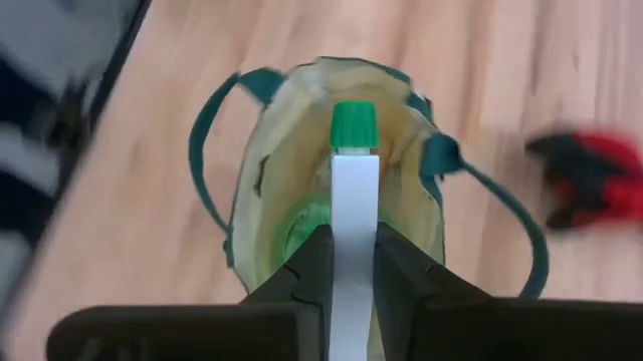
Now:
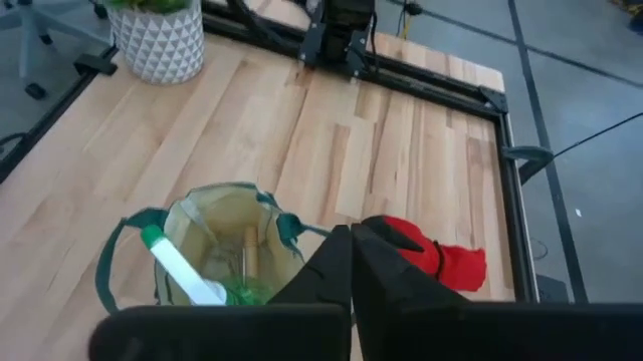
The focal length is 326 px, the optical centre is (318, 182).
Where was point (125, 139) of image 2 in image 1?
[204, 57]
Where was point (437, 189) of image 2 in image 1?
out of view
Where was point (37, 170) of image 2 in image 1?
[126, 107]
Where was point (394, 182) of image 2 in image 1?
[573, 70]
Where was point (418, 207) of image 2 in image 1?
[616, 103]
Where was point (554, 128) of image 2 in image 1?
out of view
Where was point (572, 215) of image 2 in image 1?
out of view
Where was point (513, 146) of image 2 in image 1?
out of view
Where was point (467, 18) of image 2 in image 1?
out of view
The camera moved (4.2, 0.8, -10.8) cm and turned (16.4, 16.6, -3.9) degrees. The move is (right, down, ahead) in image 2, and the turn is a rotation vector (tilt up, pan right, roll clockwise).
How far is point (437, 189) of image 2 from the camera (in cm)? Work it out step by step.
Same point in image 1: out of view, so can't triangulate
Estimated depth ≈ 55.5 cm
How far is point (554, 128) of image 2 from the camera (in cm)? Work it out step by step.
Same point in image 1: out of view, so can't triangulate
Estimated depth ≈ 213.8 cm
